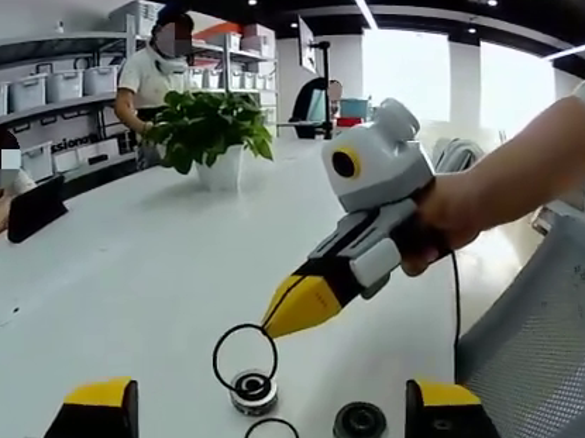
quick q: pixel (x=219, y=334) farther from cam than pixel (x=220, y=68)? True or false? False
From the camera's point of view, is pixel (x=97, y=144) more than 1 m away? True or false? True
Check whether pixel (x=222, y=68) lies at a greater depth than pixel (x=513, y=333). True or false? True
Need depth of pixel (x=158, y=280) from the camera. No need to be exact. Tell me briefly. 0.4 m or so.
